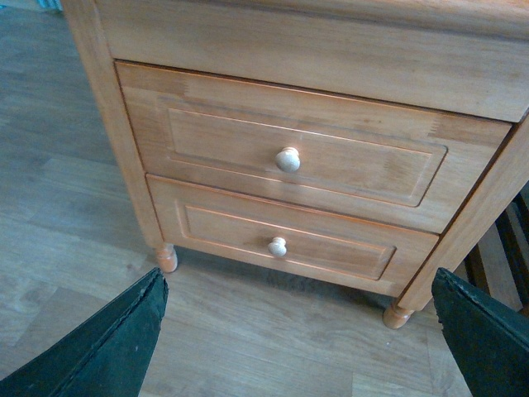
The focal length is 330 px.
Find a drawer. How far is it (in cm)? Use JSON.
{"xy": [335, 248], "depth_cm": 43.7}
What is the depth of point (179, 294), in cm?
59.3
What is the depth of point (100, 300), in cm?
58.2
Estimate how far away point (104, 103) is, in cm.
36.2
